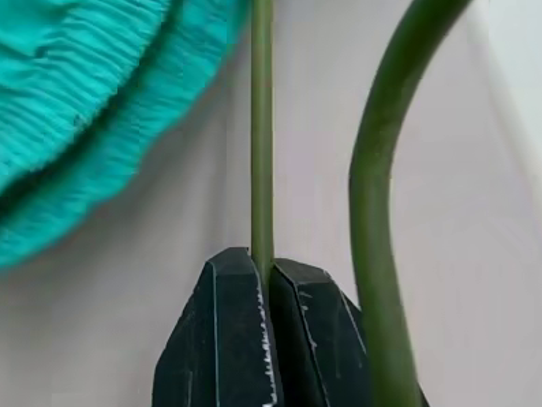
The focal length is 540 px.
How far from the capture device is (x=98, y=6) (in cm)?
11.6

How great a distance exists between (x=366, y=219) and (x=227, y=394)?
2.4 centimetres

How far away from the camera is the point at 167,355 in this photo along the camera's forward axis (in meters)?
0.07

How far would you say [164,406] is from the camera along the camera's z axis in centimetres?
6.0

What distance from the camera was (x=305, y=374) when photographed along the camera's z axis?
64mm

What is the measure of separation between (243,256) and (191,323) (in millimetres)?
17

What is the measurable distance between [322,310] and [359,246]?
0.051ft

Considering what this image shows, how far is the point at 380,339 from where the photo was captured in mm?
56

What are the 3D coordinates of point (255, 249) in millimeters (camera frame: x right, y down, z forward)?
(-2, 8, 89)

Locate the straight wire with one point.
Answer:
(261, 77)

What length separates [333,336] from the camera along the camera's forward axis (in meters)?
0.07

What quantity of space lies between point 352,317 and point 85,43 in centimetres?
8.4

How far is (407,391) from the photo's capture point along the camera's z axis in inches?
2.15

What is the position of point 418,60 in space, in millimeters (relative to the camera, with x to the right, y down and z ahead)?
(16, -15, 60)

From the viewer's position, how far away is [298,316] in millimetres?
70
